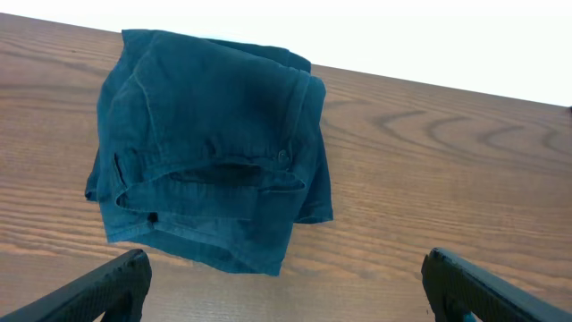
Input: how far in front of the tool tip is the cloth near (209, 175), along the approach
In inches, please. Digits only.
Output: 9.4
Input: Estimate how far the cloth sits to the left or right of the gripper tips. In inches, please.
Output: left 3.8
